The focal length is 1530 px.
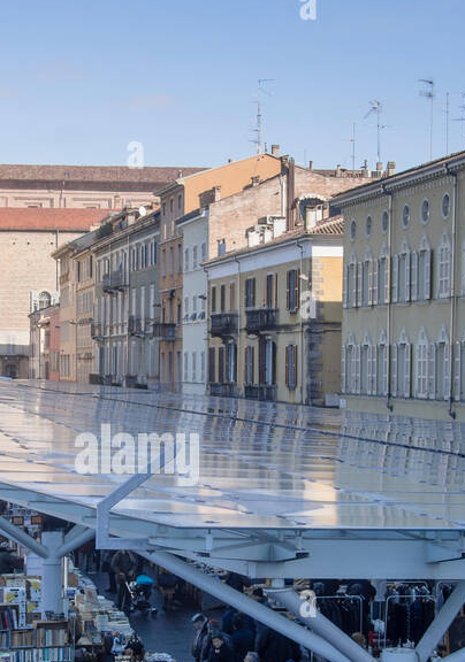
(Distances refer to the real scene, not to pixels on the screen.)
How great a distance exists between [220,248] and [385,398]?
15.8m

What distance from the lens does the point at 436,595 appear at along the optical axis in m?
21.6

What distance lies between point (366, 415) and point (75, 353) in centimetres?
4580

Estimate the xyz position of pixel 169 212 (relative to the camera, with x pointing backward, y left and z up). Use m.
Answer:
(-60.37, 2.46, 4.60)

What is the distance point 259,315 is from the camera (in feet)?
159

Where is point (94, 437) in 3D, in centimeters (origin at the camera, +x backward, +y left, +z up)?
(-1967, 177, -137)

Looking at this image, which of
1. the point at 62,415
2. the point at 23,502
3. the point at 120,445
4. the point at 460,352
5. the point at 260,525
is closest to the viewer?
the point at 260,525

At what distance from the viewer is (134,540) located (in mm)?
9803

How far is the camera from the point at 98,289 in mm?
73348

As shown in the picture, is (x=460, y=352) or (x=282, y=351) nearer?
(x=460, y=352)

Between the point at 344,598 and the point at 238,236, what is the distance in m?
34.2

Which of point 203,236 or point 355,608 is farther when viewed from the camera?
point 203,236

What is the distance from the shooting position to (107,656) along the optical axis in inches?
679

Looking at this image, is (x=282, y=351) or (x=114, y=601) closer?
(x=114, y=601)

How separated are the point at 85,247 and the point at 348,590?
55.8 m

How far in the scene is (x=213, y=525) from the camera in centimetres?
943

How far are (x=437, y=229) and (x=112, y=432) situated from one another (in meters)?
17.3

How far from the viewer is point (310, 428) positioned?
84.8 feet

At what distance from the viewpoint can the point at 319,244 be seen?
149ft

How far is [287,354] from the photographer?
47.4 metres

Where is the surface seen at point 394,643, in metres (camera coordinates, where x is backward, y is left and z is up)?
(-20.39, -2.19, -4.19)

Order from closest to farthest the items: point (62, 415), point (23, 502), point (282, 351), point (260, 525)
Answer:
point (260, 525) < point (23, 502) < point (62, 415) < point (282, 351)

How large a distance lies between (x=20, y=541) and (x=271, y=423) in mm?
11152
